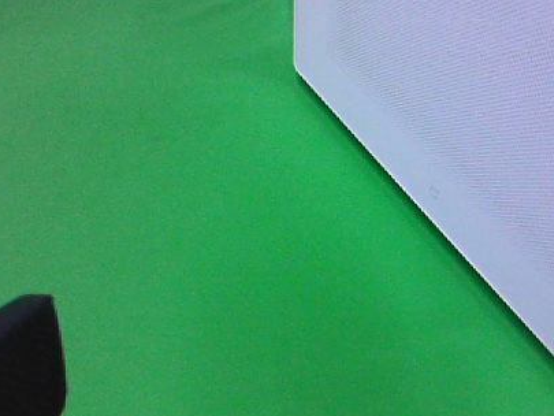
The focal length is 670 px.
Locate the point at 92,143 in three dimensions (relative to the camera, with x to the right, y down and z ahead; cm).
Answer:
(-13.5, -4.8, 50.8)

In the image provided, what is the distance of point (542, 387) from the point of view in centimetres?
37.4

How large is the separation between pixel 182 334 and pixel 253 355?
0.146 ft

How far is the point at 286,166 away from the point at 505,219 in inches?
6.78

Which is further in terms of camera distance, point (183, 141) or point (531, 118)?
point (183, 141)

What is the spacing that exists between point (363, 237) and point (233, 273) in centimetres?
8.7

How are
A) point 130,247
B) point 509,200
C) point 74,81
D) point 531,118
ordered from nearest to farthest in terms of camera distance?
point 531,118
point 509,200
point 130,247
point 74,81

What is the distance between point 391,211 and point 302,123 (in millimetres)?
104

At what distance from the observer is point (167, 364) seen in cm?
39.8

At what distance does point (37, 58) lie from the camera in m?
0.571

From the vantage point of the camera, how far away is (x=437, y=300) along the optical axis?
1.347ft

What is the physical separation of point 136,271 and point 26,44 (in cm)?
25.9

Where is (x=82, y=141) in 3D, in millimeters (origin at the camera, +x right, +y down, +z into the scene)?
(-142, -49, 510)

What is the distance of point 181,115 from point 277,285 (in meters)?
0.170

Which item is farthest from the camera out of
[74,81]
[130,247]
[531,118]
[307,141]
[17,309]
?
[74,81]

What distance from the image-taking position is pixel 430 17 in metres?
0.348

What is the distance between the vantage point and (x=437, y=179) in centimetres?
41.1

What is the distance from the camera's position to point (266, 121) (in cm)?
51.2

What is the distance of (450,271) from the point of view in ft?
1.384

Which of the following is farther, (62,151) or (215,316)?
(62,151)

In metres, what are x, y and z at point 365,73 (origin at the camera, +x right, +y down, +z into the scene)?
(0.058, -0.088, 0.434)

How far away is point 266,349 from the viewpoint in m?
0.398

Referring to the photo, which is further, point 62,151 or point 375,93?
point 62,151
